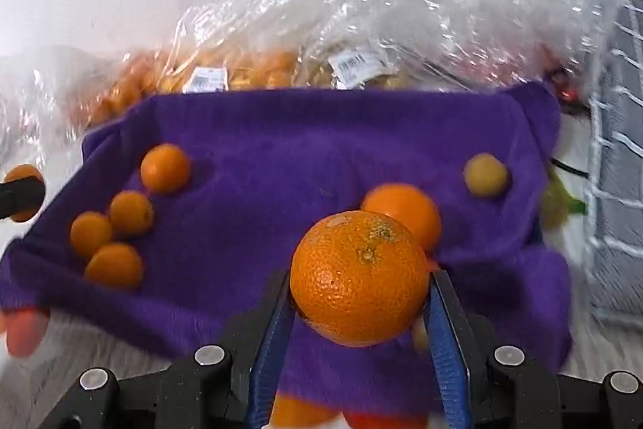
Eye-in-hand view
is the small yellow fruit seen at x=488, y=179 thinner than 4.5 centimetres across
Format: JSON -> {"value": true}
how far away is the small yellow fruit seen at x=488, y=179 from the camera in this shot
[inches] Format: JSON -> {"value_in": 9.2}
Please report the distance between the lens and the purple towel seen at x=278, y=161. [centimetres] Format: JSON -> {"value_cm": 29.5}
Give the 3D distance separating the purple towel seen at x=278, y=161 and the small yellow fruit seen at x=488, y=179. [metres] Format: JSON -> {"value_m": 0.153}
